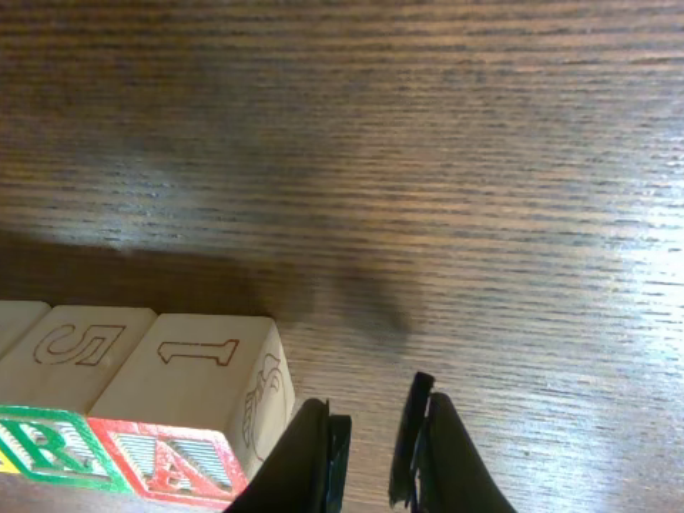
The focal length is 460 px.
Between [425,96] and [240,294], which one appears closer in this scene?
[425,96]

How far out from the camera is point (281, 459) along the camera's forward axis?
0.214 ft

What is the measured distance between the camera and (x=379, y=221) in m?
0.088

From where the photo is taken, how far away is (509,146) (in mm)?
75

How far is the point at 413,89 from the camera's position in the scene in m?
0.073

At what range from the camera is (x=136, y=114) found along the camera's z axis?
8.5 centimetres

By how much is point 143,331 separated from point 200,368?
0.021 m

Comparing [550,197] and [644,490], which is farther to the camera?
[644,490]

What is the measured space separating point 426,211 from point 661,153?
3.8cm

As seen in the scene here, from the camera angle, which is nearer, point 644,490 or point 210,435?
point 210,435

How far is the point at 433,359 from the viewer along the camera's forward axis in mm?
106

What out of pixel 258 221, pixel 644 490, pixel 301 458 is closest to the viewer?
pixel 301 458

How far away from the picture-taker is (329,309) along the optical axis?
104mm

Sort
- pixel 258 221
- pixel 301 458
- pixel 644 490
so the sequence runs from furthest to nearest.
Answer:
1. pixel 644 490
2. pixel 258 221
3. pixel 301 458

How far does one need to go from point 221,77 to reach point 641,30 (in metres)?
0.064

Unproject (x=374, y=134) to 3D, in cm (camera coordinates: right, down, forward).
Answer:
(0.5, -2.1, 7.9)

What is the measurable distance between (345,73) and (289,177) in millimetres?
22

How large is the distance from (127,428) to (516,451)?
9.4cm

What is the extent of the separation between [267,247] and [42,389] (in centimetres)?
5.5

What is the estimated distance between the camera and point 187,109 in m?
0.082

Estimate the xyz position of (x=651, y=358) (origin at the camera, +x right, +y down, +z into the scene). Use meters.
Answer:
(0.064, 0.021, 0.094)

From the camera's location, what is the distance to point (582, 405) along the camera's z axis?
106mm

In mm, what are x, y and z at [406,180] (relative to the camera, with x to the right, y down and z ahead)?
(12, -14, 82)
